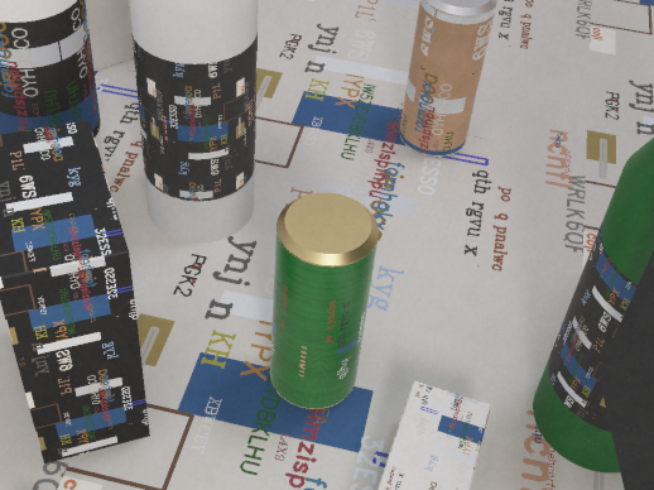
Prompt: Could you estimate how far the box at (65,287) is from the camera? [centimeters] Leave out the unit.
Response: 43.3

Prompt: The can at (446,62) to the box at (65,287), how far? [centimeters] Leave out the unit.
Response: 34.3

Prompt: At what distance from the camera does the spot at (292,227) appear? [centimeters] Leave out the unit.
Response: 47.9

